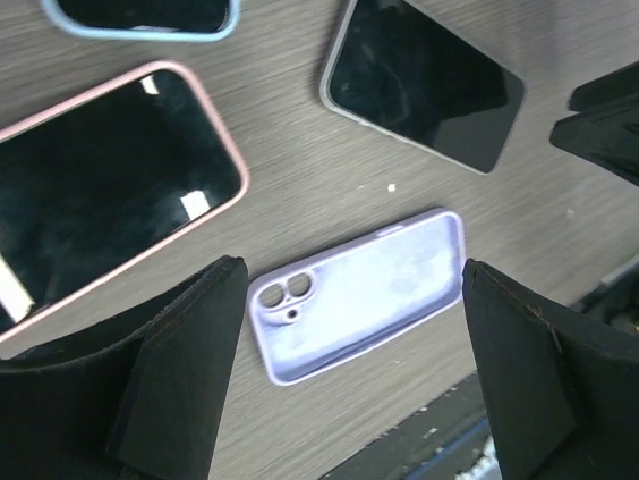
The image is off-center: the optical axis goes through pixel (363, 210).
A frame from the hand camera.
<question>Along the camera's axes (x forward, y left, z up), how many cm is the pink-cased phone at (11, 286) from the gripper's fingertips in x, in y, and in z? Make each value positive if it lies on that axis's positive side of the fingertips.</question>
<answer>(3.9, 14.8, -1.5)</answer>
